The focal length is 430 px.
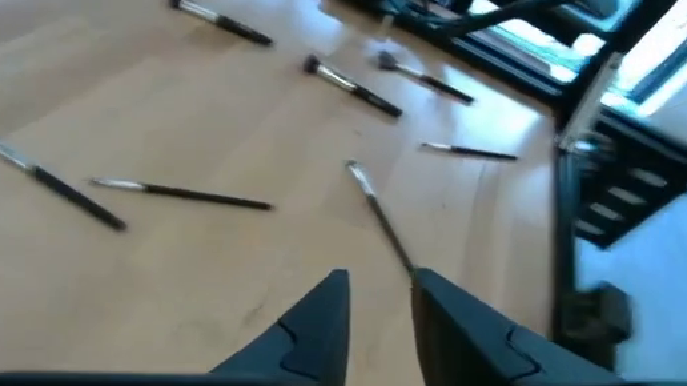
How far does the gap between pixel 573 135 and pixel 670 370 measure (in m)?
1.508

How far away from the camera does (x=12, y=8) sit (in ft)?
1.356

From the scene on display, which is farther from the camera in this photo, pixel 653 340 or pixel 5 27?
pixel 653 340

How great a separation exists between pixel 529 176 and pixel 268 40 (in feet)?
1.189

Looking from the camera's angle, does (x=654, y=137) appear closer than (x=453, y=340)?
No

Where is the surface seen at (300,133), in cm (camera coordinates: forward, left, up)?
(43.9, 4.4, 6.0)

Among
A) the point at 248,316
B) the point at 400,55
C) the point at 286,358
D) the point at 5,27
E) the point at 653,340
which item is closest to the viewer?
the point at 286,358

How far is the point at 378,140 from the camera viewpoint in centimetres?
48.0

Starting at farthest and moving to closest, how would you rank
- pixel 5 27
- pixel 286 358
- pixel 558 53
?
pixel 558 53 > pixel 5 27 > pixel 286 358

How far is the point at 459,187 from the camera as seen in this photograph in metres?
0.475

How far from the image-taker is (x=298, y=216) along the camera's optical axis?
1.194 feet

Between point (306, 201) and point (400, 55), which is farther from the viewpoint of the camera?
point (400, 55)

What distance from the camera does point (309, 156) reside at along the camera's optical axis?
420 mm

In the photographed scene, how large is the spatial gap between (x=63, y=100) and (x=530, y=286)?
44.9 centimetres

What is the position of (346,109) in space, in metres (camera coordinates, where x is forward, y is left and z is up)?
(0.496, -0.003, 0.094)

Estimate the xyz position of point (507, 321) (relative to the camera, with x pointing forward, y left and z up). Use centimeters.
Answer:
(7.4, -2.8, -2.2)

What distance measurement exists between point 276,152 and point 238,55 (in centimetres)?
15.9

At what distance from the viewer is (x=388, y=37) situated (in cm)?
66.5

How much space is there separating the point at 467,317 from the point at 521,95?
0.693m

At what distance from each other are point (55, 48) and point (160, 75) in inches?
3.73

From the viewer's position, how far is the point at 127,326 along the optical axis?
254 millimetres

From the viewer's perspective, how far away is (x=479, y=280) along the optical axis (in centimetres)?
38.8

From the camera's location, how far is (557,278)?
427mm
